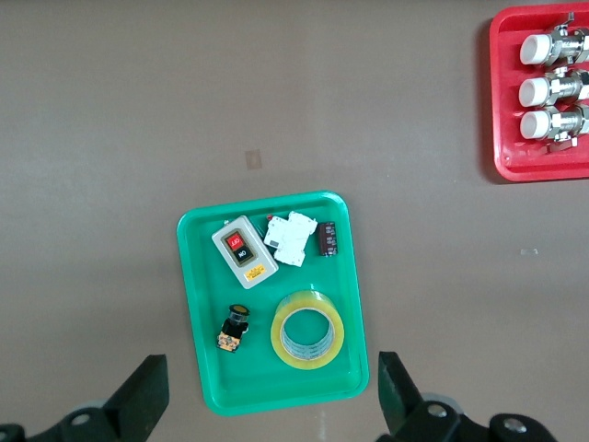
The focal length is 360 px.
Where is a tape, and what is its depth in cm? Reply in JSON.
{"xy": [301, 356], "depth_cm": 54.3}
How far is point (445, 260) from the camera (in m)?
0.585
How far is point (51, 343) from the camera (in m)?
0.576
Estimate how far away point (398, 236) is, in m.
0.580
